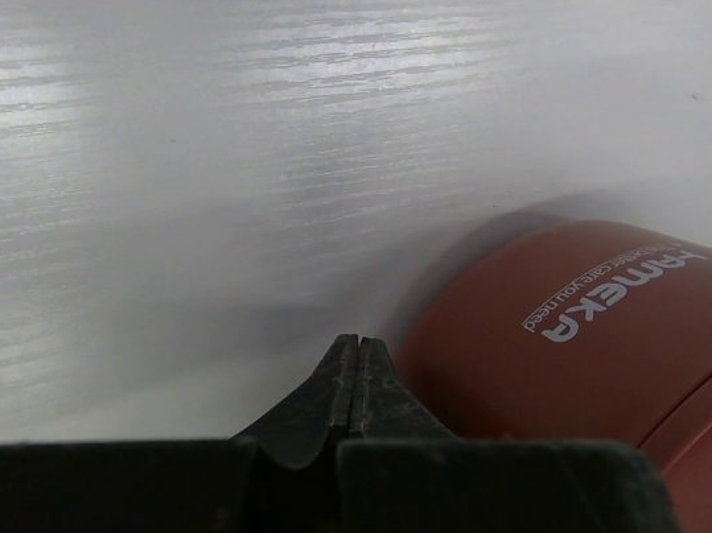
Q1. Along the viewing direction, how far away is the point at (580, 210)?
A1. 0.182 m.

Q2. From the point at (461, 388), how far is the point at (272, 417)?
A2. 0.060 m.

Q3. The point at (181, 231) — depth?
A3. 0.134 m.

